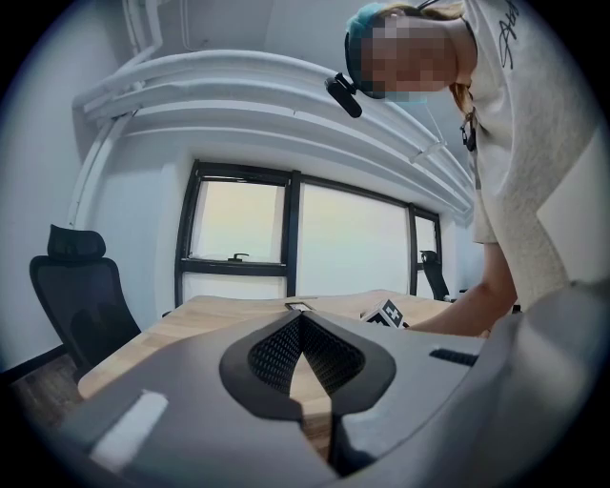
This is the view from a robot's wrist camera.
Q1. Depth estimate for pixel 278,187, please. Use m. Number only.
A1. 1.30

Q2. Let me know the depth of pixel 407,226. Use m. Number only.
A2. 1.77

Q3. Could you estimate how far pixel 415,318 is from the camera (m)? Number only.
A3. 0.50

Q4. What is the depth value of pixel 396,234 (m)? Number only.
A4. 1.68

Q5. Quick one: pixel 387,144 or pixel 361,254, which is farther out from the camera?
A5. pixel 361,254

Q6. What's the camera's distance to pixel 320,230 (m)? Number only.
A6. 1.38

